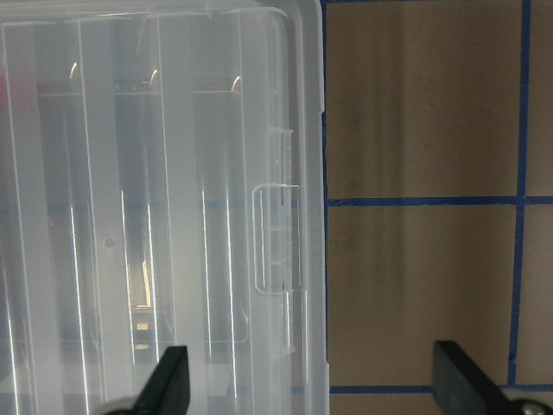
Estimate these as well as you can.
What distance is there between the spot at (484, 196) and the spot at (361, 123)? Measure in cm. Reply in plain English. Measured point to point, the spot at (484, 196) and the spot at (361, 123) are 17 cm apart.
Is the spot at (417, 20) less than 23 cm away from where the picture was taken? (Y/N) N
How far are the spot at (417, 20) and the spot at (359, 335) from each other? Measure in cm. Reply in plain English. A straight line from the spot at (417, 20) to the spot at (359, 335) would be 38 cm long.
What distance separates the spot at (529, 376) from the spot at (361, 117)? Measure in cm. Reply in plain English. Measured point to point, the spot at (529, 376) and the spot at (361, 117) are 38 cm apart.
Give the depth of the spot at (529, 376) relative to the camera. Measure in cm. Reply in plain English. The z-distance from the camera to the spot at (529, 376) is 50 cm.
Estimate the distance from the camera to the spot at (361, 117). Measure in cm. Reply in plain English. Along the camera's viewing axis, the spot at (361, 117) is 47 cm out.
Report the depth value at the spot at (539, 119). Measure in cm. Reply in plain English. The distance between the camera and the spot at (539, 119) comes out to 47 cm.
